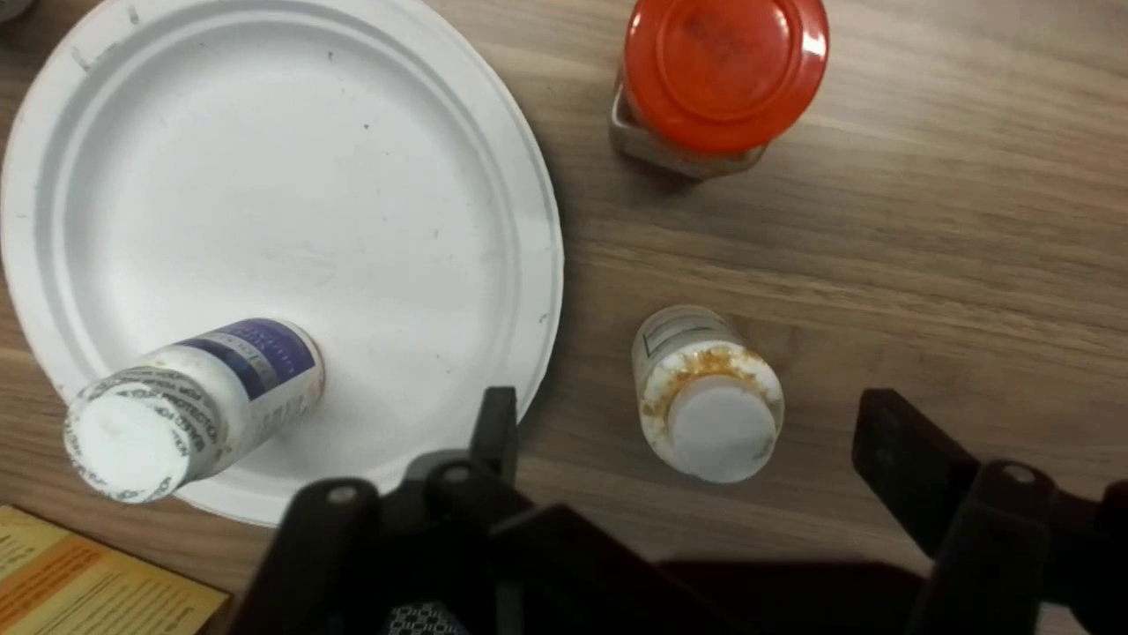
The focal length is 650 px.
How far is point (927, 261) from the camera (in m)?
0.249
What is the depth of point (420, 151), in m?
0.250
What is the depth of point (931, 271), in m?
0.249
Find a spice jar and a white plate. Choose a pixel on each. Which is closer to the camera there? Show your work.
Spice jar: pixel (707, 384), depth ≈ 17.1 cm
White plate: pixel (276, 164), depth ≈ 25.5 cm
Depths: 17.1 < 25.5
Closer to the camera: spice jar
